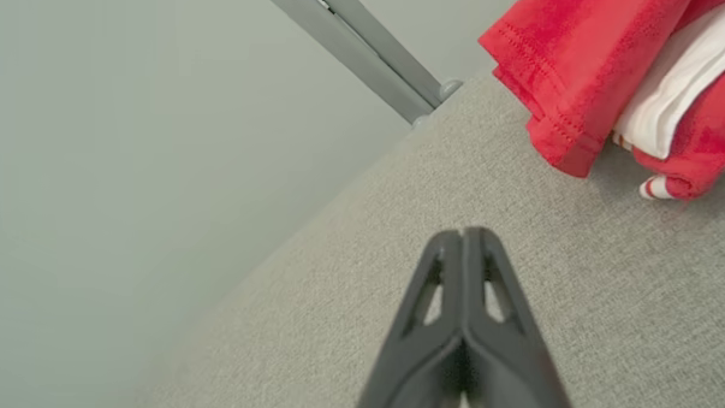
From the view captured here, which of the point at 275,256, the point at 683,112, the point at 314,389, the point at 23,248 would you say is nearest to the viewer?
the point at 683,112

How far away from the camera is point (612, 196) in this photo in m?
0.240

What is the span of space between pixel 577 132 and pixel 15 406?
1.133 metres

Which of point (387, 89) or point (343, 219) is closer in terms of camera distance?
point (343, 219)

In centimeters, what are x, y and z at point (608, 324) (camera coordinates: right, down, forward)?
(9.0, 4.4, 20.7)

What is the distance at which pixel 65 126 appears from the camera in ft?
2.592

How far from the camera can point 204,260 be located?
900 millimetres

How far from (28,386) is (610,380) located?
1.077 metres

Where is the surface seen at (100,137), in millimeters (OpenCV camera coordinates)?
(-328, -84, 798)

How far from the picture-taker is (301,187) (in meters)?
0.832

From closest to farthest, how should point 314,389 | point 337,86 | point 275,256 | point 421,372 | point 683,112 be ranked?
point 421,372 → point 683,112 → point 314,389 → point 275,256 → point 337,86

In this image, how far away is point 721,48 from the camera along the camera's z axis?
0.620ft

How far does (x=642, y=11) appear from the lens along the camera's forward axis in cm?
19.8

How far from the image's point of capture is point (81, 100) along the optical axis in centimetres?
77.2

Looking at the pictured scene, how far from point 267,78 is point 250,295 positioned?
1.132ft

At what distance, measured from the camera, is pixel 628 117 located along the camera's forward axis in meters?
0.214

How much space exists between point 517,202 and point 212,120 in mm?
572

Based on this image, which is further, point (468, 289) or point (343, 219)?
point (343, 219)

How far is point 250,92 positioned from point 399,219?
0.450m

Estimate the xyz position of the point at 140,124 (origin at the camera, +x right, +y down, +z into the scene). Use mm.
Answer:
(-275, -99, 786)

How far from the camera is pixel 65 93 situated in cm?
76.7

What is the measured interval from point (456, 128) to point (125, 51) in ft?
1.640

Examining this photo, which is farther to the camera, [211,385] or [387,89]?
[387,89]
